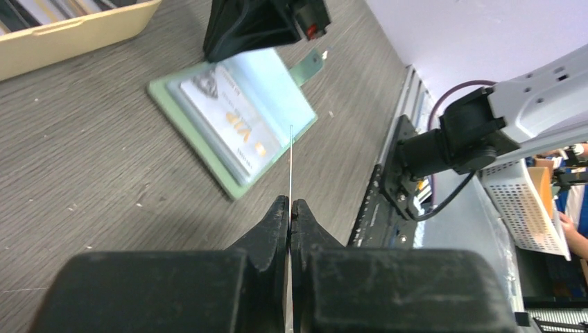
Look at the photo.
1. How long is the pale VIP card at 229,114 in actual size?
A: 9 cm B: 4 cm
A
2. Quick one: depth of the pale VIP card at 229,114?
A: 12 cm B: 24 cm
B
